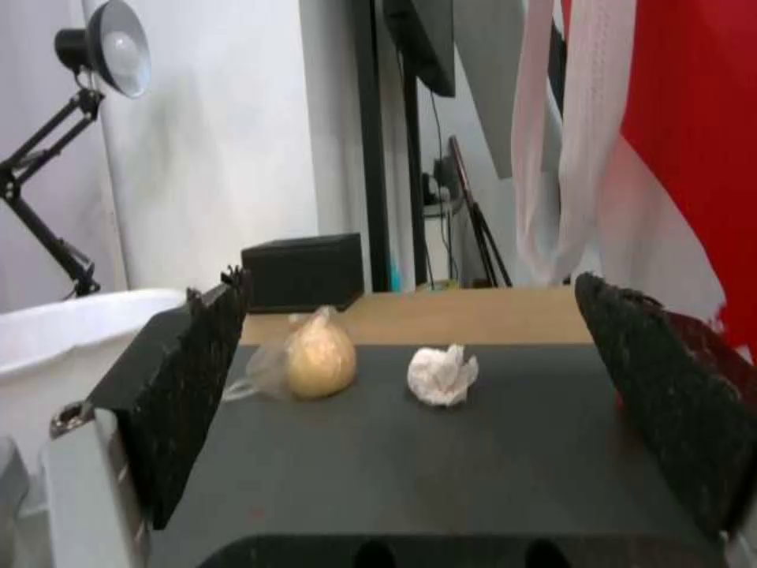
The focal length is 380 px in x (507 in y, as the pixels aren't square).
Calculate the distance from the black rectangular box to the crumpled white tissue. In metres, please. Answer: approximately 0.380 m
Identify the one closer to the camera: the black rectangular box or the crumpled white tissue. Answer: the crumpled white tissue
